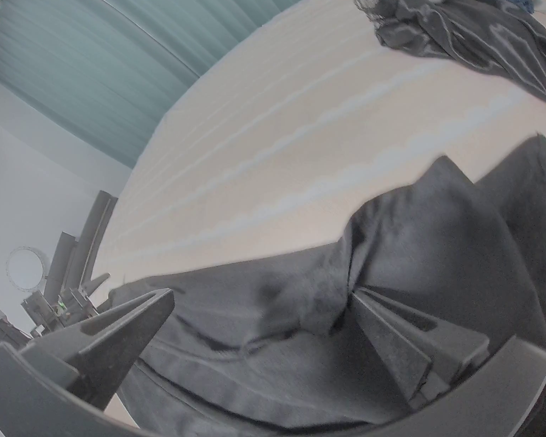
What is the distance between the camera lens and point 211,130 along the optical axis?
1.090 feet

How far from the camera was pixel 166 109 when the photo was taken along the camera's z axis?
134.7cm

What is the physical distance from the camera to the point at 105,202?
1649mm

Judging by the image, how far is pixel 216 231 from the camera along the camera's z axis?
0.20 meters

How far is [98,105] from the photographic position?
1.10 m

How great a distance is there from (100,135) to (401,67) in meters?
2.56

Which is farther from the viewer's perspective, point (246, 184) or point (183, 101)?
point (183, 101)

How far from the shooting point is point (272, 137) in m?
0.20

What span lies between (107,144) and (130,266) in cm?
226.3

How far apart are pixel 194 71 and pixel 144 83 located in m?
0.48

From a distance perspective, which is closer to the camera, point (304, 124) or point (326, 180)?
point (326, 180)

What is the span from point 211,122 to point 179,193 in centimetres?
17.5

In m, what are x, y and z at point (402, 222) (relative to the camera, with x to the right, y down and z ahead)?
(0.077, 0.004, 0.098)

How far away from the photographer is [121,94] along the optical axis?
1094 mm

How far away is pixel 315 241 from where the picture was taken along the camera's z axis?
0.13 meters

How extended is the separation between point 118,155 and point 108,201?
0.60 meters

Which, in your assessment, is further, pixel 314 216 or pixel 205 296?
pixel 205 296

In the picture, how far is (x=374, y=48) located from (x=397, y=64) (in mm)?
58

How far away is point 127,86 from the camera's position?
1.05m

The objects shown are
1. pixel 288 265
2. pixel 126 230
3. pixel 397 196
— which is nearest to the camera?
pixel 397 196

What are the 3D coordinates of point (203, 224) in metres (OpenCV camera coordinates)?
(-0.087, 0.008, 0.220)

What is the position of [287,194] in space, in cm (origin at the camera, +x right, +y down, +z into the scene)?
(1.3, -2.1, 16.2)

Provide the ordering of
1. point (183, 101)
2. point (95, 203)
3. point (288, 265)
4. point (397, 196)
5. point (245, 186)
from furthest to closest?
point (95, 203) > point (183, 101) > point (245, 186) > point (288, 265) > point (397, 196)
